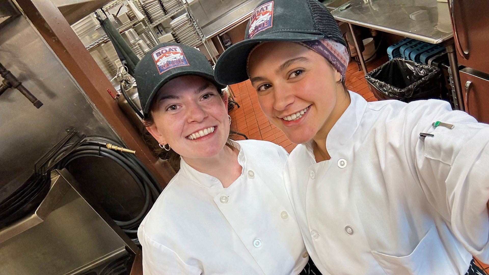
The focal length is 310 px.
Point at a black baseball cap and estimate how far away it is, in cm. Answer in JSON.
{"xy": [169, 69], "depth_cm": 83.5}
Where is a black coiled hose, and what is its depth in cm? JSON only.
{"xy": [125, 164], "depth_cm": 140.4}
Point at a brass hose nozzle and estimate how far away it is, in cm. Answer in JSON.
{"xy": [119, 149], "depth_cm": 135.3}
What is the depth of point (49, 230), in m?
1.273
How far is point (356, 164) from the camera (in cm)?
71.5
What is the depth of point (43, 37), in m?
1.245
